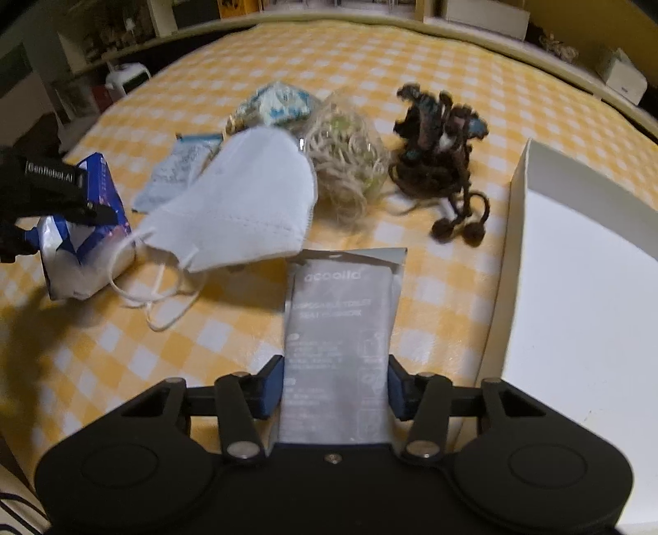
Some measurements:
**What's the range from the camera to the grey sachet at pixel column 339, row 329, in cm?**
13.5cm

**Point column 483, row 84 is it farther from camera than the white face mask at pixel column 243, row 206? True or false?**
true

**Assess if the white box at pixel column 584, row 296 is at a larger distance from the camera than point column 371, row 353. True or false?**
true

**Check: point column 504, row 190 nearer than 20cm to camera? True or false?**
false

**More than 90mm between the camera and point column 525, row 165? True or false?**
true

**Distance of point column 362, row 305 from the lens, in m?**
0.137m

